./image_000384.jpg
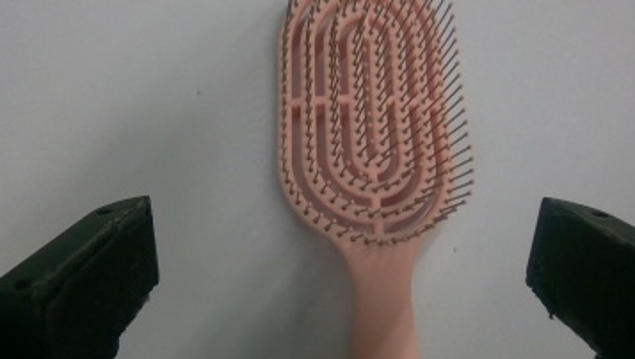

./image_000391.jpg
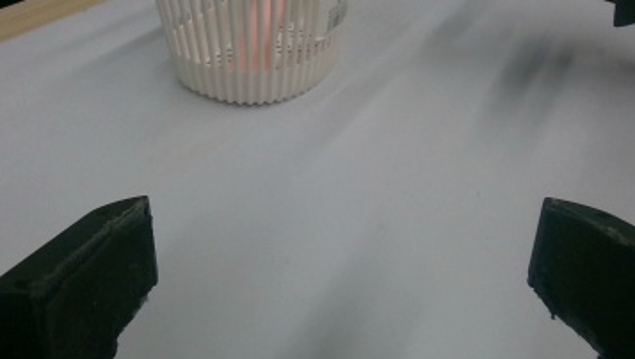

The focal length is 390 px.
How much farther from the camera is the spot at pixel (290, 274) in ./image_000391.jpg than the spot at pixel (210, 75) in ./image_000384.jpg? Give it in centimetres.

3.2

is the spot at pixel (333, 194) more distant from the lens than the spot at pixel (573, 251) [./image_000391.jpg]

yes

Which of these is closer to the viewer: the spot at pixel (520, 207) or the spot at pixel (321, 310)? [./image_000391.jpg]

spot at pixel (321, 310)

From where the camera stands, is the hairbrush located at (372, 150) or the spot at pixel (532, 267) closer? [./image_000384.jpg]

spot at pixel (532, 267)

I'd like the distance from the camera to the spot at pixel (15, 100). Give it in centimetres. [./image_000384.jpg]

16.4

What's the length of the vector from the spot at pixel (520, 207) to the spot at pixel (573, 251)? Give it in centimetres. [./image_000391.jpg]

19.0

